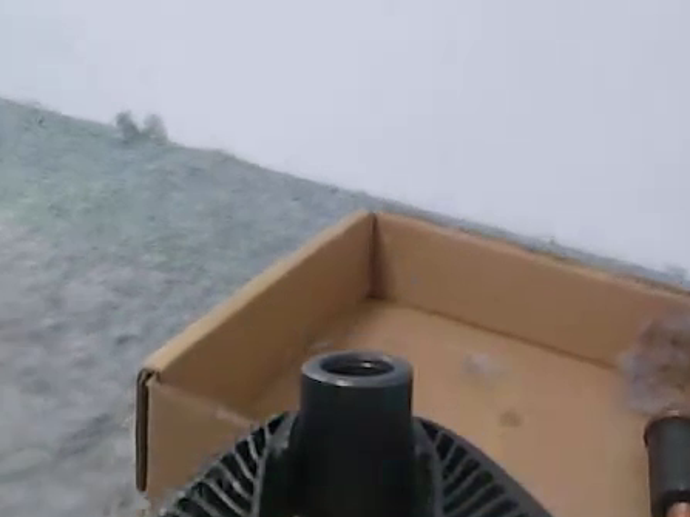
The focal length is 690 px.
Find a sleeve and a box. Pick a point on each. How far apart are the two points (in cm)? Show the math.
Sleeve: at (352, 511), depth ≈ 11.4 cm
Box: at (554, 303), depth ≈ 31.4 cm
Difference across the image ≈ 8.4 cm
Depth difference = 31.4 - 11.4 = 20.0 cm
Total distance = sqrt(difference across the image^2 + depth difference^2) = sqrt(8.4^2 + 20.0^2) = 21.7 cm
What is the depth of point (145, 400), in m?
0.174
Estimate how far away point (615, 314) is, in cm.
31.1
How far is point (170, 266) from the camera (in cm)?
32.4
